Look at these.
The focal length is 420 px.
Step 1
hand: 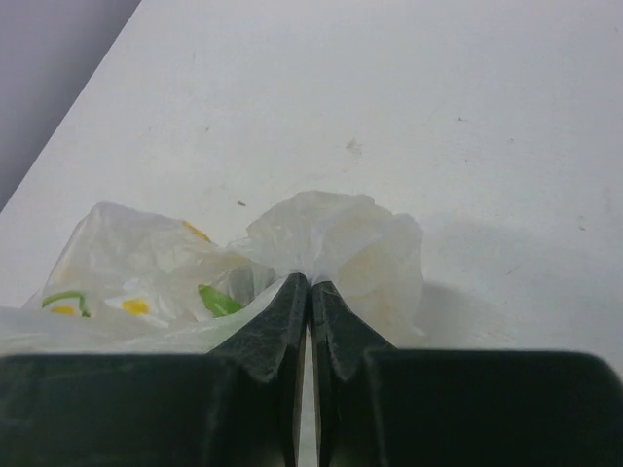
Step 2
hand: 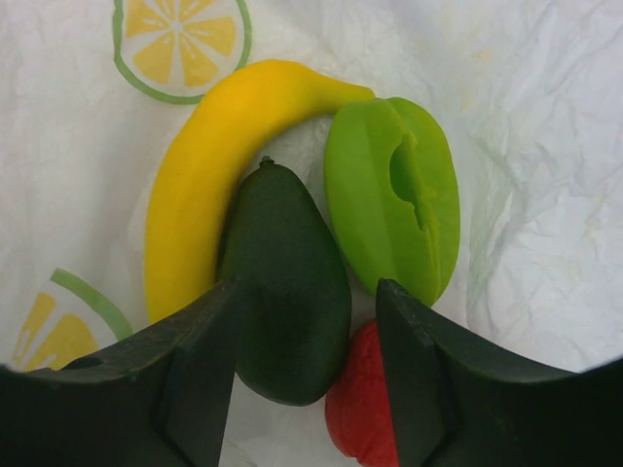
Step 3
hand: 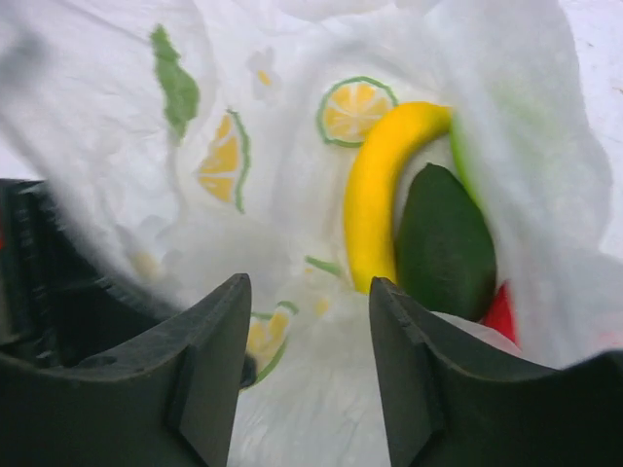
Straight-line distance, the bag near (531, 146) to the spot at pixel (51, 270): 27.5 cm.
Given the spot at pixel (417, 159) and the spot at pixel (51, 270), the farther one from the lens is the spot at pixel (417, 159).
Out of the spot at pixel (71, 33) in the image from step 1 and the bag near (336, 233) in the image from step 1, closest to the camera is the bag near (336, 233) in the image from step 1.
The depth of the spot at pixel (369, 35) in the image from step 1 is 46.0 cm.
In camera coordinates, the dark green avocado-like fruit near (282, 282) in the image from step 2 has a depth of 15.1 cm.
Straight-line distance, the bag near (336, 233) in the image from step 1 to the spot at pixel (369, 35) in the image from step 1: 36.2 cm.
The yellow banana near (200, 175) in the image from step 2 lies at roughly 15.1 cm from the camera.
